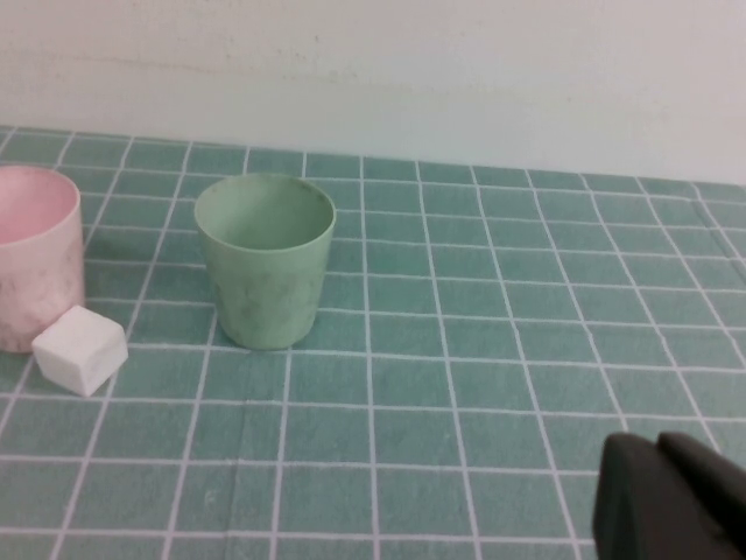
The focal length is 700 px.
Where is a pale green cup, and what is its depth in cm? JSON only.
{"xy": [266, 256], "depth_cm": 36.7}
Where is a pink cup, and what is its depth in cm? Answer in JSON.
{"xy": [35, 259], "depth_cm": 36.8}
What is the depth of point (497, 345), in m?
0.462
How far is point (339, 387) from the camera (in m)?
0.420
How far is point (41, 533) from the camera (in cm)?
33.2
